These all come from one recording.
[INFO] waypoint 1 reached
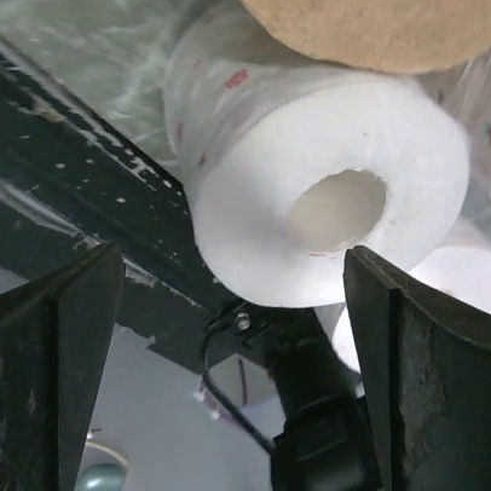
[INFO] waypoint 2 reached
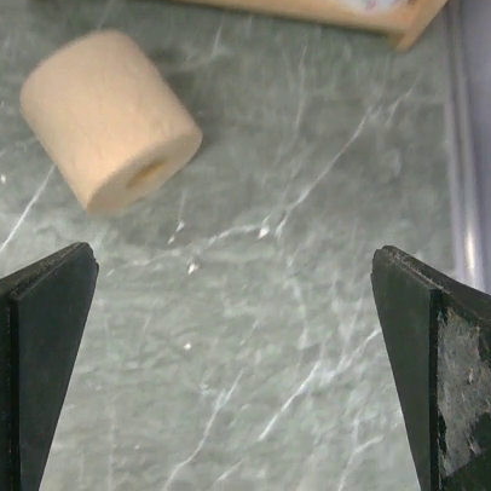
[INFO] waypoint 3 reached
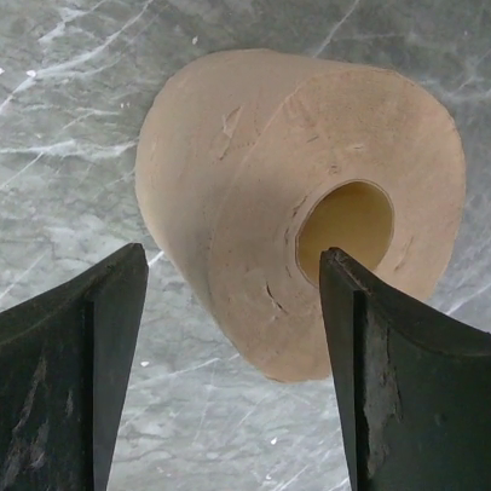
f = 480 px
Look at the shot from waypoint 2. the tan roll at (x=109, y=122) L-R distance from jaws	0.10 m left
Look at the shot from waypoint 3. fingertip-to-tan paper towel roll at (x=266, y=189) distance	0.02 m
